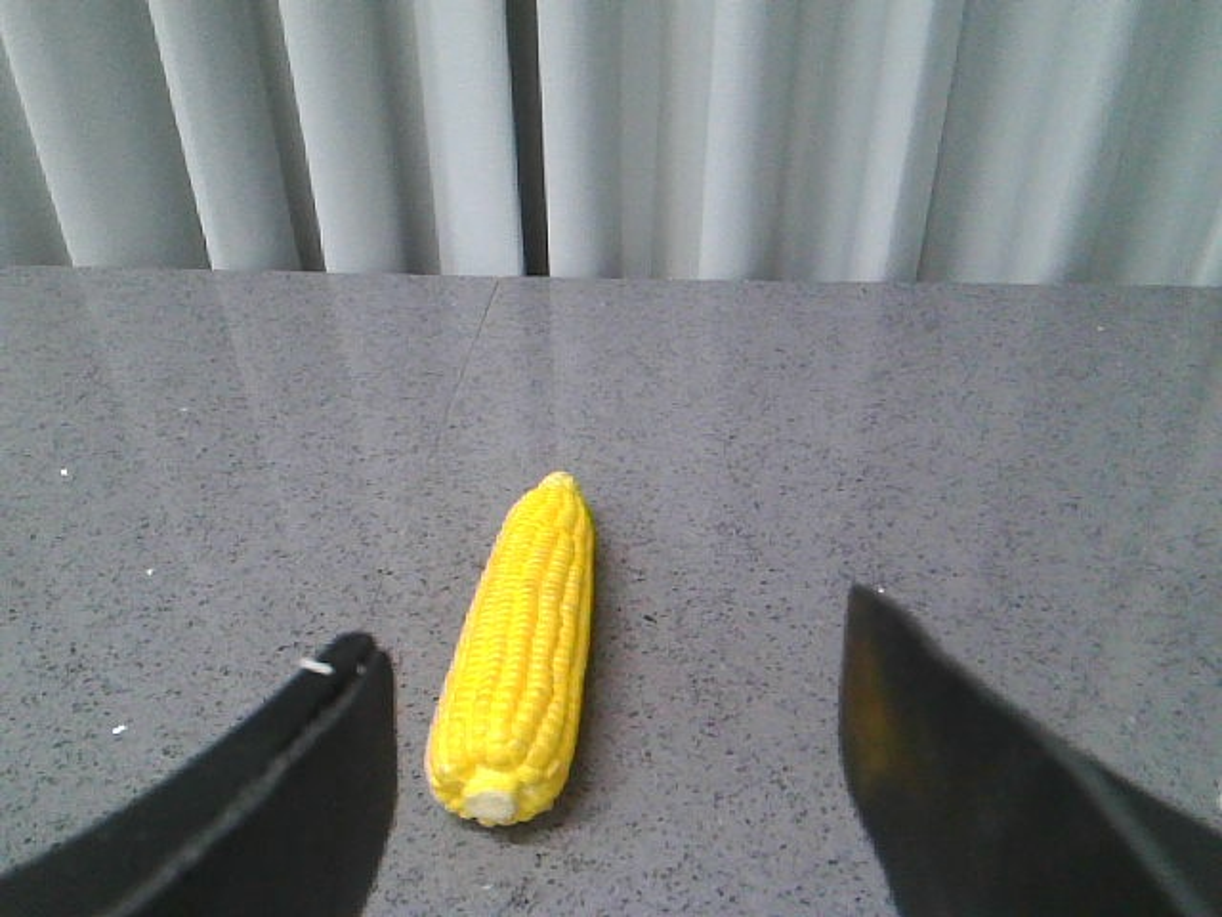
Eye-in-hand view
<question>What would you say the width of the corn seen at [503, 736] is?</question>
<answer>0.048 m</answer>
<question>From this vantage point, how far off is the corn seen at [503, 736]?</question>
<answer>0.304 m</answer>
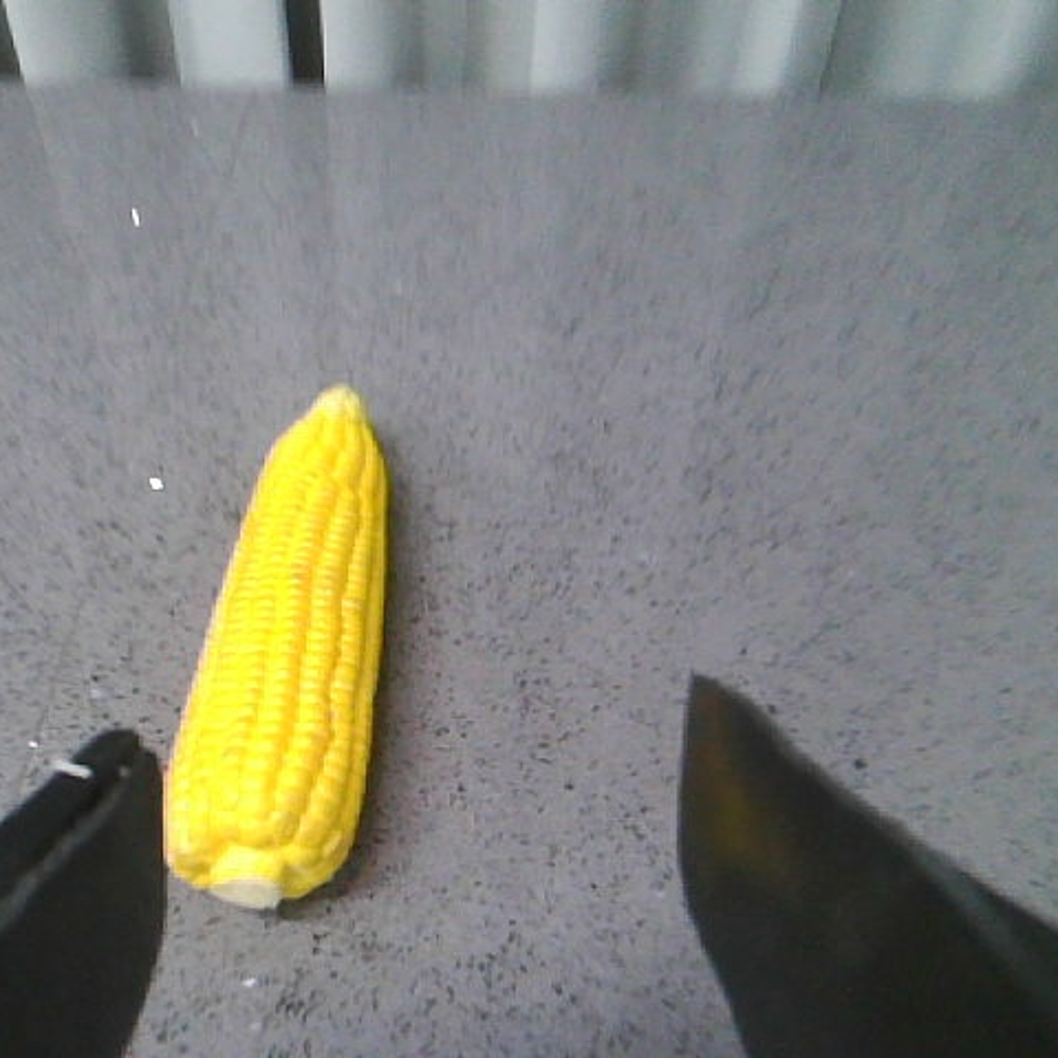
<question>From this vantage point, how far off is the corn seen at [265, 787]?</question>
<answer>0.257 m</answer>
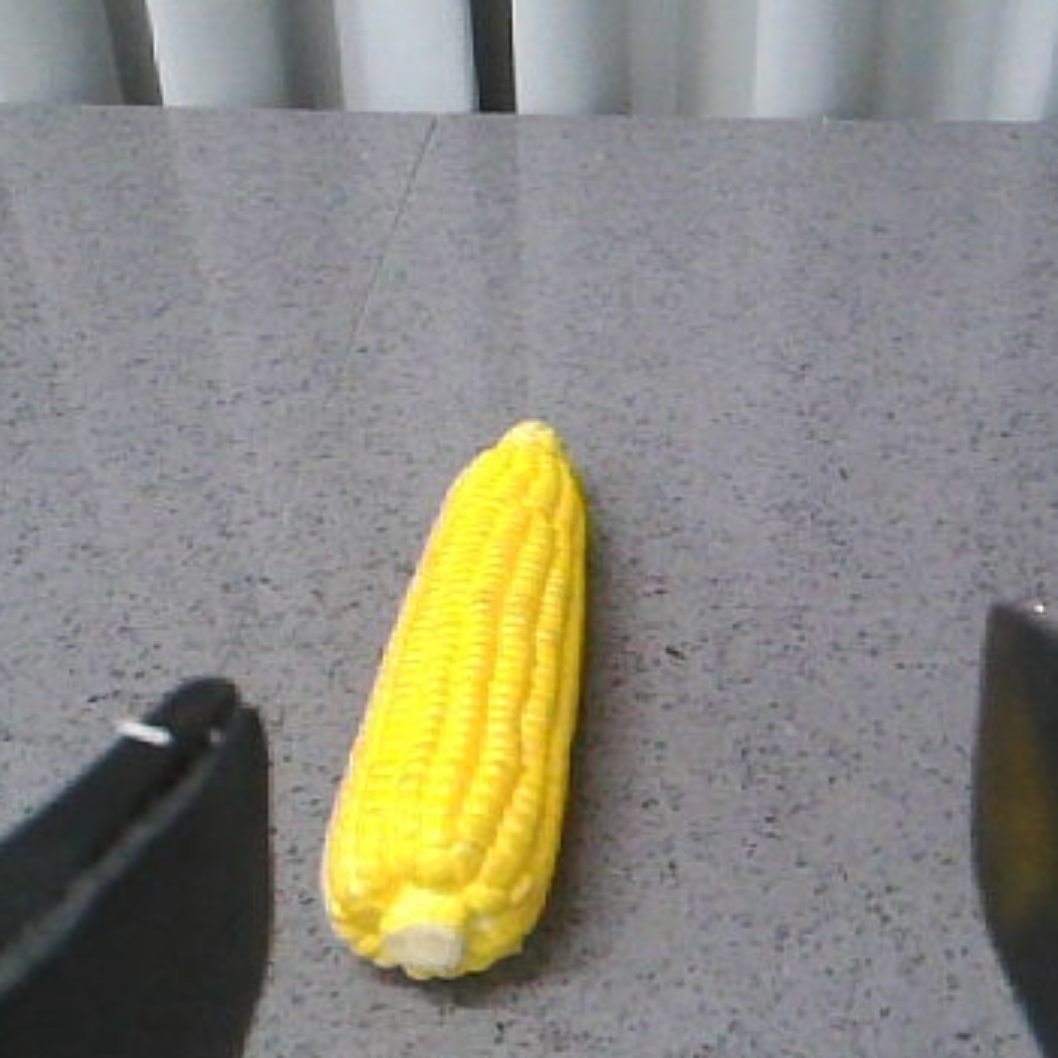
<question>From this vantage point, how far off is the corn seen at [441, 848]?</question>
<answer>0.304 m</answer>
